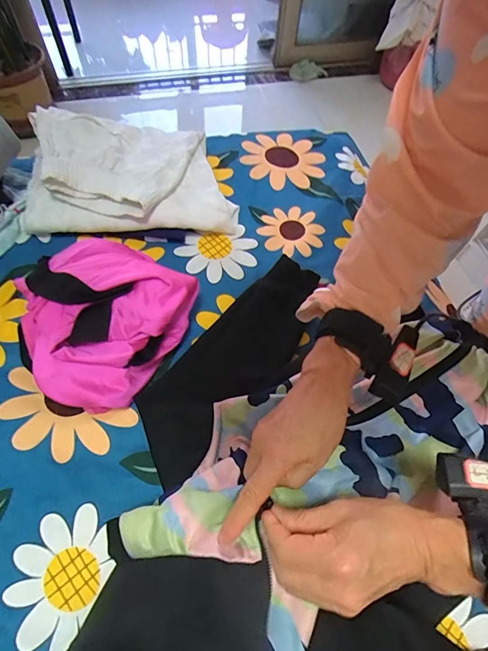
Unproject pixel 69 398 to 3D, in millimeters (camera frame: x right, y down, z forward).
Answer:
(-190, 80, 390)

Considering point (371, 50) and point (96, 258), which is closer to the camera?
point (96, 258)

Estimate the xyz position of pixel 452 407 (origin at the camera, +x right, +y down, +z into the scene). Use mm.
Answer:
(249, 98, 429)

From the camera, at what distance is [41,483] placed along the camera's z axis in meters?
0.402

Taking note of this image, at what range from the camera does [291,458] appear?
307mm

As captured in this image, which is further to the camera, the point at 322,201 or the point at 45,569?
the point at 322,201

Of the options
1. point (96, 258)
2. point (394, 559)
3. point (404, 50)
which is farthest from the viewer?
point (404, 50)

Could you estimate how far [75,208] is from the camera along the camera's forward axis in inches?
21.42

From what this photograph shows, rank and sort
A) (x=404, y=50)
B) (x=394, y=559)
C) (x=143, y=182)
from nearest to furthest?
(x=394, y=559) < (x=143, y=182) < (x=404, y=50)

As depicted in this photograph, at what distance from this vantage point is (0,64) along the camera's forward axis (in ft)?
4.528

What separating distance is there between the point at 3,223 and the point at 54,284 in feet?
0.681

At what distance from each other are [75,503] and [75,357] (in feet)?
0.523

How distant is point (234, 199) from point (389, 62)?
1.856 m

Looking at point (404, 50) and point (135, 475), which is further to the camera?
point (404, 50)

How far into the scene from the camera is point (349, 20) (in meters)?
1.986

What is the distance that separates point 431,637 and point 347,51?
247.5 cm

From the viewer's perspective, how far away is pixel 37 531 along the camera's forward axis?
0.379 meters

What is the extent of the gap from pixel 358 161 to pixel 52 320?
657mm

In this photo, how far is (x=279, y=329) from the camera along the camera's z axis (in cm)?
49.5

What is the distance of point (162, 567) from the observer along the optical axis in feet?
1.040

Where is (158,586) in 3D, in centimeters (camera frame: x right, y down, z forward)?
(-7.5, 22.8, 31.4)

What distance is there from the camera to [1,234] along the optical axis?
0.561 m

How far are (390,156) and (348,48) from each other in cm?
222.7
